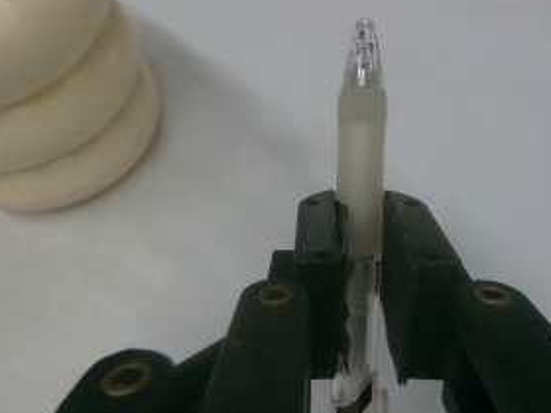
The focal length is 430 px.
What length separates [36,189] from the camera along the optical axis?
18.6 cm

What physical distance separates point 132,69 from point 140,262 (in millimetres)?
83

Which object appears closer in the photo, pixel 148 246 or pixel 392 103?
pixel 148 246

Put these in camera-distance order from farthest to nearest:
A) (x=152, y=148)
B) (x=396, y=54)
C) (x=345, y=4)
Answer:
(x=345, y=4), (x=396, y=54), (x=152, y=148)

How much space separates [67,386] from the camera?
17.4 cm

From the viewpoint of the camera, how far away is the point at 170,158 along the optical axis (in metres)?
0.22

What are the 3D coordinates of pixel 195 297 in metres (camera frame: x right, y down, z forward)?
(-0.033, 0.039, 0.186)

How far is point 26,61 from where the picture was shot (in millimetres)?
140

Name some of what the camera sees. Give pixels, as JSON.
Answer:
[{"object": "clear pen", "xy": [363, 156]}]

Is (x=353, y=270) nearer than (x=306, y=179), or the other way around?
(x=353, y=270)

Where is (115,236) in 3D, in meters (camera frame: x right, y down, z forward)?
(-0.072, 0.014, 0.202)

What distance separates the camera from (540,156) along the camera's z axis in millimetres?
210

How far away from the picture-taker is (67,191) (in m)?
0.19

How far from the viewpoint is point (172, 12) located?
269 millimetres

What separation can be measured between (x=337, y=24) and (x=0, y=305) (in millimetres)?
227

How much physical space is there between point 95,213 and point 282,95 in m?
0.11

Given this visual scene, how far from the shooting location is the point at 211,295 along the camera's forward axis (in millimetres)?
186

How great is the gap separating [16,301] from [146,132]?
0.09 m
